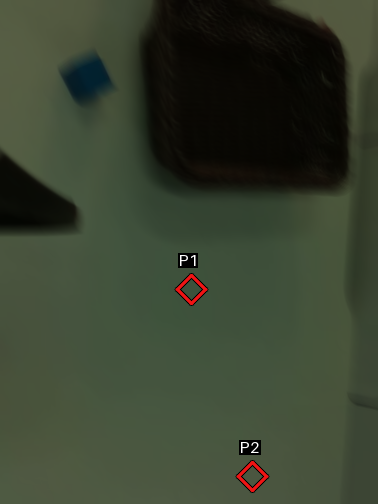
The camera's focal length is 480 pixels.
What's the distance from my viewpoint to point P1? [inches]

20.4 in

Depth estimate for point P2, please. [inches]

22.6 in

